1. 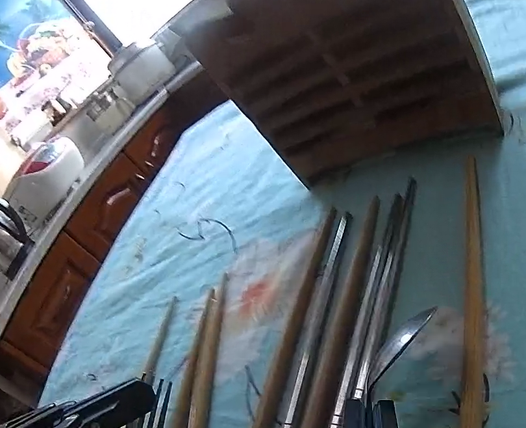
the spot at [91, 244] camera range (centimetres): 113.7
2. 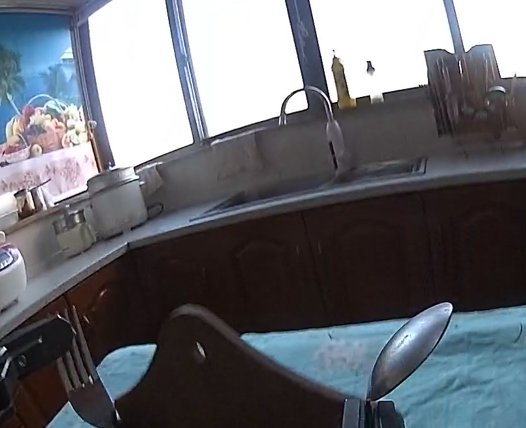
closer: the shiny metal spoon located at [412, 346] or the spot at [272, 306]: shiny metal spoon located at [412, 346]
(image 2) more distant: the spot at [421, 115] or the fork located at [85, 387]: spot at [421, 115]
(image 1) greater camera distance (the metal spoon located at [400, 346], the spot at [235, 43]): spot at [235, 43]
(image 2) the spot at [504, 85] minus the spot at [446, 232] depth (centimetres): 16.9
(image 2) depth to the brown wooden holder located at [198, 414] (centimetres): 13.9
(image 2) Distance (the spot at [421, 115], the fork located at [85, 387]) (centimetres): 153.4
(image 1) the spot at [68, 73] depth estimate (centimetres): 196.4
